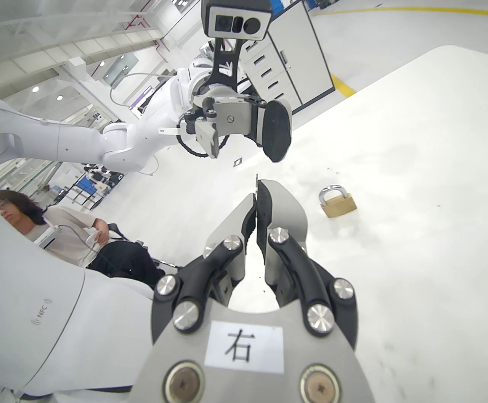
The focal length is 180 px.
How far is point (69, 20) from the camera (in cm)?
344.2
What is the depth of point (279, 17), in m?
1.637
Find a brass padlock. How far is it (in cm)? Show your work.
Location: (337, 206)
Endpoints: (321, 207), (349, 193)
Size in the image = sqrt((349 - 321)**2 + (207 - 193)**2) = 31 px
Real size ~ 4.3 cm
Depth = focal length * real size / size in the image = 180 * 4.3 / 31 = 25.0 cm
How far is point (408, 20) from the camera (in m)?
2.032
